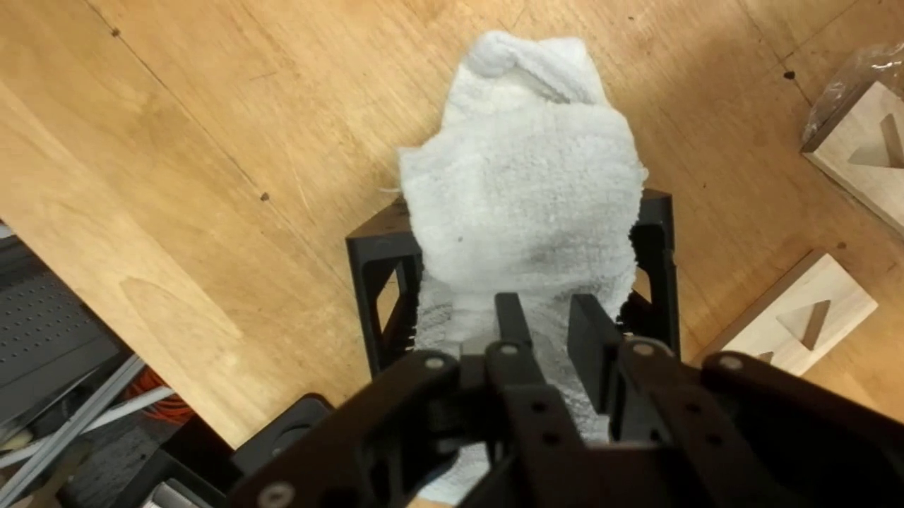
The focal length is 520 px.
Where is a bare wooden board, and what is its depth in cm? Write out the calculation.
Location: (805, 315)
Opposite edges: (757, 300), (814, 363)
Size in the image = √((814 - 757)² + (363 - 300)²) = 85 px
Physical size ≈ 5.7 cm
Depth = focal length · physical size / size in the image = 520 · 5.7 / 85 = 34.9 cm
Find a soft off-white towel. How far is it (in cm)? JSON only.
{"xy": [522, 182], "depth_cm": 17.1}
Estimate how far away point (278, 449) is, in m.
0.368
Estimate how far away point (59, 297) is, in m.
1.049
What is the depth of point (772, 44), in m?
0.317
